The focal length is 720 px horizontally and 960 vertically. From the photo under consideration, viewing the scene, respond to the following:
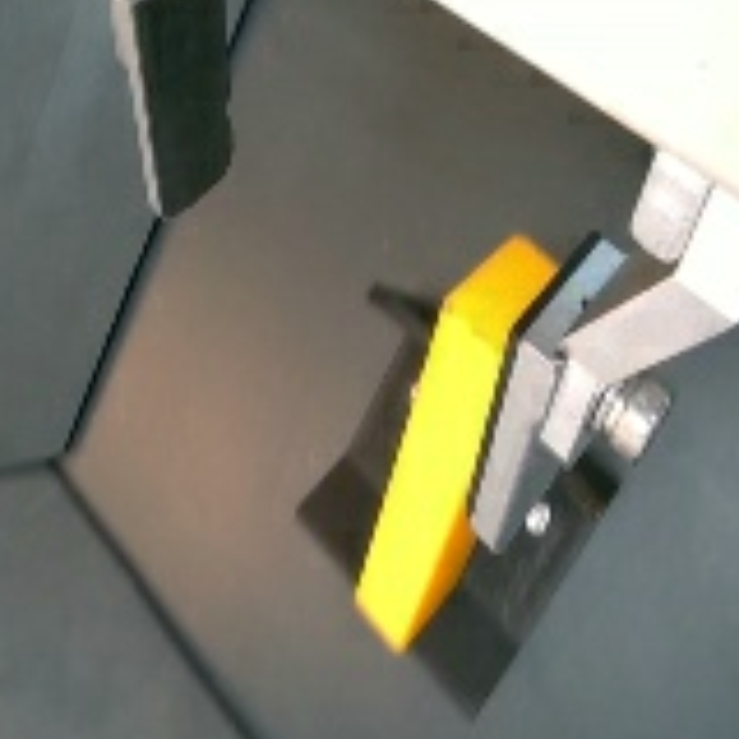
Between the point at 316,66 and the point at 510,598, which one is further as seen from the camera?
the point at 316,66

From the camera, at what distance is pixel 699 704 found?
340 millimetres

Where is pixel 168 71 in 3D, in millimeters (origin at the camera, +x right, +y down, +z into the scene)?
(-41, -45, 146)

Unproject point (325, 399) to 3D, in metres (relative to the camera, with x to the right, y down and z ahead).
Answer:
(-0.026, 0.013, 0.415)

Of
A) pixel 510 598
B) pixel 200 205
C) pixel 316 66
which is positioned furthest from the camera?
pixel 200 205

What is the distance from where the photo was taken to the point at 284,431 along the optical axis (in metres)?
0.425

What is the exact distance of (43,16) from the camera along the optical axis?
1.323 ft

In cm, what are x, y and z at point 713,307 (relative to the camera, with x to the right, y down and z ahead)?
(4.3, -0.6, 9.6)

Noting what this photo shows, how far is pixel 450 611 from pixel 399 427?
78 mm

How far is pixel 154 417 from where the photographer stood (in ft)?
1.512

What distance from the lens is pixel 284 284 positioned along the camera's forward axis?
42.5 cm

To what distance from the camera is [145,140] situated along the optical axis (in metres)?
0.152

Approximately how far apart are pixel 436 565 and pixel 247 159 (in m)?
0.227

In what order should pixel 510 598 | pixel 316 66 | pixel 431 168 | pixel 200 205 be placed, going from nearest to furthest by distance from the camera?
pixel 510 598 → pixel 431 168 → pixel 316 66 → pixel 200 205

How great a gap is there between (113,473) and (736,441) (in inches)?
14.42

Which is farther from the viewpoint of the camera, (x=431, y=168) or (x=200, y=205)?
(x=200, y=205)

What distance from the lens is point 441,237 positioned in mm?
390

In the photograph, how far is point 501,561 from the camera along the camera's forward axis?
1.206 feet

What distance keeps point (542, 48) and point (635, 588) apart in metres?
0.303

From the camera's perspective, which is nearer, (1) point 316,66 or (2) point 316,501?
(2) point 316,501

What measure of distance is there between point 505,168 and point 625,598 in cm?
16.9

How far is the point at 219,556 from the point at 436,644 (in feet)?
0.507

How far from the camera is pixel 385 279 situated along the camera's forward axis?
0.401m
